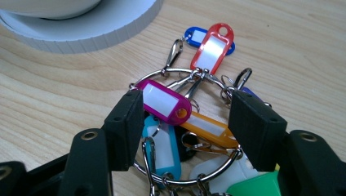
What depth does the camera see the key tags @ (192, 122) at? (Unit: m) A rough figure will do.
0.12 m

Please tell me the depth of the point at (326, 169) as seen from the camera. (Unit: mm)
50 mm

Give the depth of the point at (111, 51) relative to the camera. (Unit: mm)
160 mm

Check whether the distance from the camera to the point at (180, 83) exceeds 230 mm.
no

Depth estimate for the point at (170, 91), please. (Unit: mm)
124 mm

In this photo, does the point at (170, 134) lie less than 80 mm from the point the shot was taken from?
no

